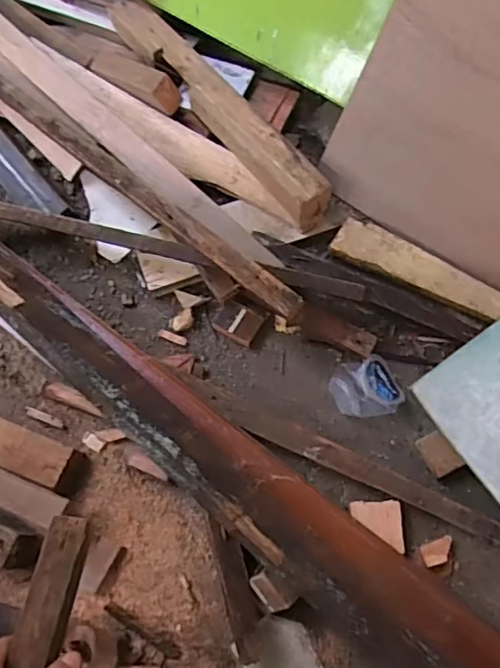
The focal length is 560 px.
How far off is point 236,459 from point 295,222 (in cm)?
34.2

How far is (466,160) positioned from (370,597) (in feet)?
1.75

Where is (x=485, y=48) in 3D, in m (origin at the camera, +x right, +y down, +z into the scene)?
(0.261, -0.315, 0.619)

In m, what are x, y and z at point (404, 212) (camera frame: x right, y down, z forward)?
(0.215, -0.168, 0.778)

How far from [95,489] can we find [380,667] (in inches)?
15.39

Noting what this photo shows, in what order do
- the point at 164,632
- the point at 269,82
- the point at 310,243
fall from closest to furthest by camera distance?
the point at 164,632, the point at 310,243, the point at 269,82

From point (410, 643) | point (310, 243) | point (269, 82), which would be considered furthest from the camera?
point (269, 82)

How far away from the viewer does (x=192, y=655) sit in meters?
0.65

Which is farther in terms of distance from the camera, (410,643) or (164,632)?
(164,632)

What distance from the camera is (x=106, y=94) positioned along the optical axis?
0.88 metres

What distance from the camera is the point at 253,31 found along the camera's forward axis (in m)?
0.85

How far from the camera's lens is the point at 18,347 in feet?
2.69

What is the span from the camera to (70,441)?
0.74 meters

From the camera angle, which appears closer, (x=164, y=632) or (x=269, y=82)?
(x=164, y=632)

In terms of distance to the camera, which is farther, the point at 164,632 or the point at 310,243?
the point at 310,243

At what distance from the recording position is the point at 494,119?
0.66 m

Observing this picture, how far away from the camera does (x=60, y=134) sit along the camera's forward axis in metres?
0.83

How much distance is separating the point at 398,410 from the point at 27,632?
48.6 cm

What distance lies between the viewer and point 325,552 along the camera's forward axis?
2.064 feet

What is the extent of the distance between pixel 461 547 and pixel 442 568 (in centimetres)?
3.5

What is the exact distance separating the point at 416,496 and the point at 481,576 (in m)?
0.12

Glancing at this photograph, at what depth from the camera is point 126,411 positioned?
66.1cm

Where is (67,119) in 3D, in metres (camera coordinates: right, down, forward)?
(-0.269, -0.316, 0.836)
